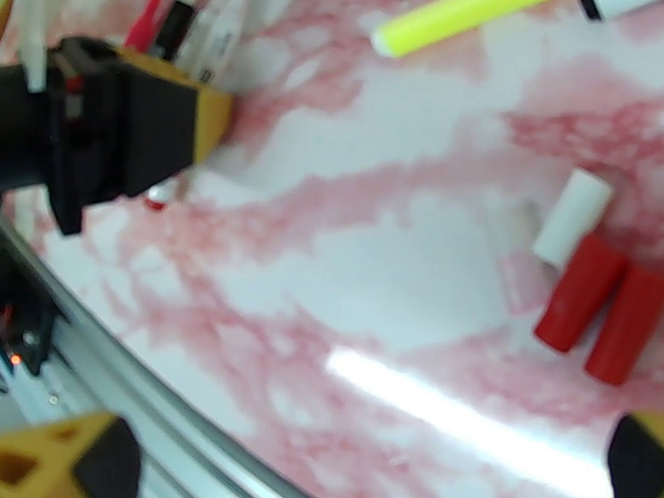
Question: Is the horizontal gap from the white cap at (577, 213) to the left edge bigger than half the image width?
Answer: yes

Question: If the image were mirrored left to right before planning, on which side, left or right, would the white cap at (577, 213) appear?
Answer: left

